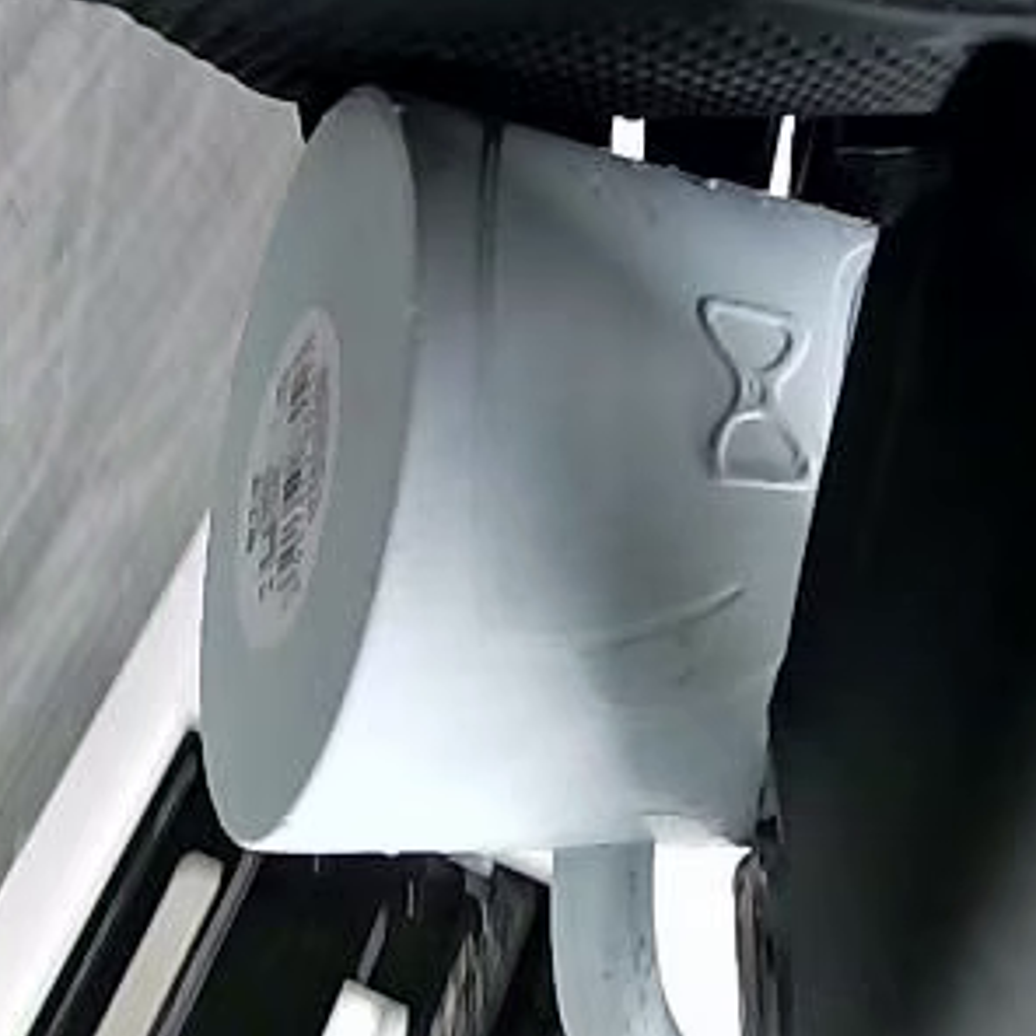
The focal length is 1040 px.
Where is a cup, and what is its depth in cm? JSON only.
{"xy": [495, 547], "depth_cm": 7.1}
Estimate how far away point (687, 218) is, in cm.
8.2
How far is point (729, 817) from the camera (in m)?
0.08
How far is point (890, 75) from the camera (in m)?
0.07
